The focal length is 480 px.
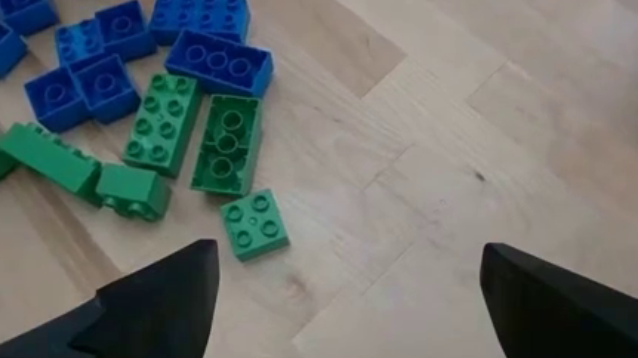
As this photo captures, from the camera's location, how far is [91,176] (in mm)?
280

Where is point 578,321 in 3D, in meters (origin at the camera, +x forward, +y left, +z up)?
(0.075, -0.041, -0.022)

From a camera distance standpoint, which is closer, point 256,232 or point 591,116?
point 256,232

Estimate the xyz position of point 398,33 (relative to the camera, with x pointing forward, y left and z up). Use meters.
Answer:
(0.341, -0.057, 0.104)

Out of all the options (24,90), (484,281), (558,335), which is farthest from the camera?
(24,90)

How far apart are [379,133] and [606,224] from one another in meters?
0.147

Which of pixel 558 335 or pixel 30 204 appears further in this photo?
pixel 30 204

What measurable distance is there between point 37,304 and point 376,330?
0.201m

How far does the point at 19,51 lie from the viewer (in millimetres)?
335

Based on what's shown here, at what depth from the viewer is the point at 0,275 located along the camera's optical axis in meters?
0.287

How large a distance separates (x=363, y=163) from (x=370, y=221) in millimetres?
38

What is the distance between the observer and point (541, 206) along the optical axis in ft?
0.964

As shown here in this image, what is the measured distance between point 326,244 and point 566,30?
0.753 feet

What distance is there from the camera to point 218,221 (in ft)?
0.970

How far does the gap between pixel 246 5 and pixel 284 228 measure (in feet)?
0.545

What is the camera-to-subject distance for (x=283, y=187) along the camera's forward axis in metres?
0.302

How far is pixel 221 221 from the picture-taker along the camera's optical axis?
29.6cm

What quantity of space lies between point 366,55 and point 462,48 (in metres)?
0.068

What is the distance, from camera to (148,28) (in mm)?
327

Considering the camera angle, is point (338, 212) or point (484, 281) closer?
point (484, 281)

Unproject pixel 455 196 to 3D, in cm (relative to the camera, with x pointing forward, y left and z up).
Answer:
(29.8, -8.4, -1.1)

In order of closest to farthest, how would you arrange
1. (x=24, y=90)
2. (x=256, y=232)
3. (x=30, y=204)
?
1. (x=256, y=232)
2. (x=30, y=204)
3. (x=24, y=90)

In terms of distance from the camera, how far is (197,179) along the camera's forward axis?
0.940ft
